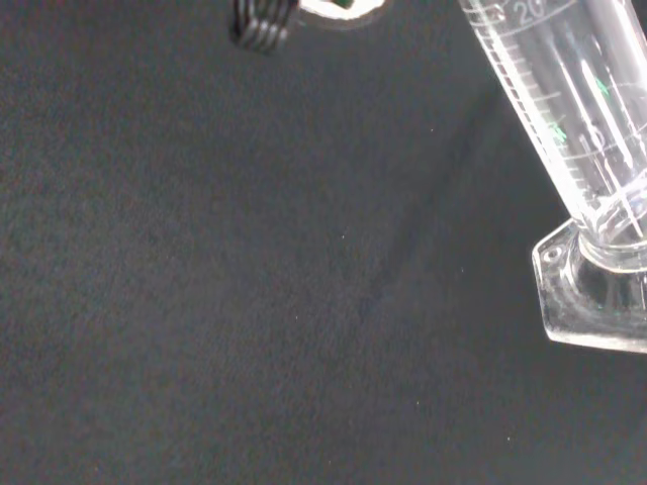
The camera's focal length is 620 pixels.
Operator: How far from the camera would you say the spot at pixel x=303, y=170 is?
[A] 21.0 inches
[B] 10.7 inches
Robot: B
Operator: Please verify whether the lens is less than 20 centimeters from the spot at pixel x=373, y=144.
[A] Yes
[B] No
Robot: B
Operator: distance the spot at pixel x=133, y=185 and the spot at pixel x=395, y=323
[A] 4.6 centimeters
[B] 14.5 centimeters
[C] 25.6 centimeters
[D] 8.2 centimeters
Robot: B
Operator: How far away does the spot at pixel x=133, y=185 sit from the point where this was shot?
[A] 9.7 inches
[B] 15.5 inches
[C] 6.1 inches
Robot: A
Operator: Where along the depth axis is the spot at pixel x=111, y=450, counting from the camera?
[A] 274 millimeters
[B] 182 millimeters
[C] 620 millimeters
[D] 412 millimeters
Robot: A
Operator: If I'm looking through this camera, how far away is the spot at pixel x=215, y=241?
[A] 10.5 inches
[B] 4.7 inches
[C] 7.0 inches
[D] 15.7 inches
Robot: A
